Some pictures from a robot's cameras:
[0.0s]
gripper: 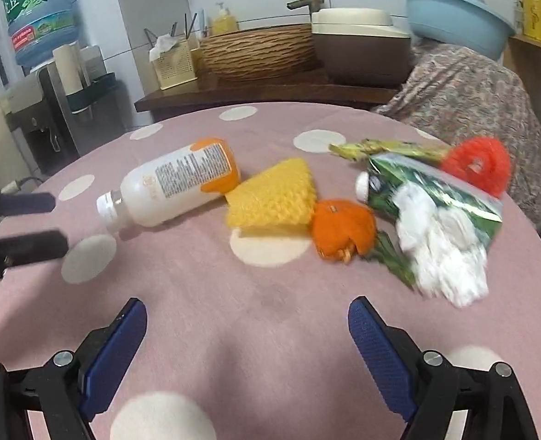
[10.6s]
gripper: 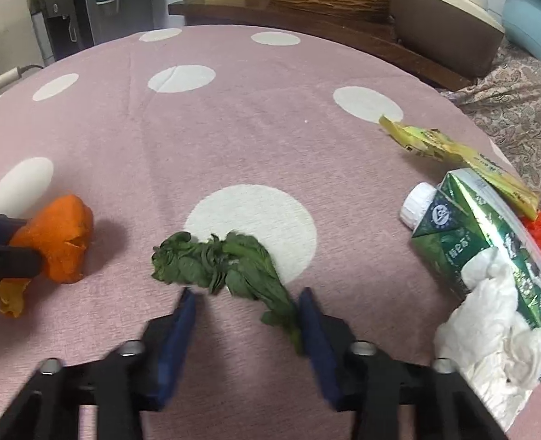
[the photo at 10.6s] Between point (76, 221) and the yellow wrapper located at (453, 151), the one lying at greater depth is the yellow wrapper located at (453, 151).
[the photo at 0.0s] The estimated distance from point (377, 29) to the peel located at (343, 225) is 50 cm.
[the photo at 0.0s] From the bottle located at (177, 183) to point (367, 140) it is 21 cm.
